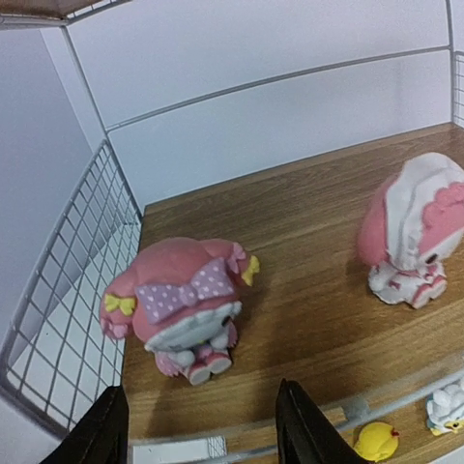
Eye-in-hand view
Q1. Suppose someone mistakenly exchanged the positions of the purple dotted bow and the pink-white toy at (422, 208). Would the pink-white toy end up on the left or right of the purple dotted bow from this camera's view? Answer in JSON.
A1. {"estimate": "left"}

Q2. If the robot pushed the purple dotted bow sideways toward the pink-white toy, would it push to the left or right, as seen by the camera? Answer in JSON.
A2. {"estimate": "right"}

Q3. If fog creeps into the image from the top edge, which of the pink-white toy or the purple dotted bow is swallowed first? Answer in JSON.
A3. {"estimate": "the pink-white toy"}

Q4. Suppose the image is rotated 180 degrees. Which of the pink-white toy or the purple dotted bow would end up nearer the bottom edge? Answer in JSON.
A4. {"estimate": "the pink-white toy"}

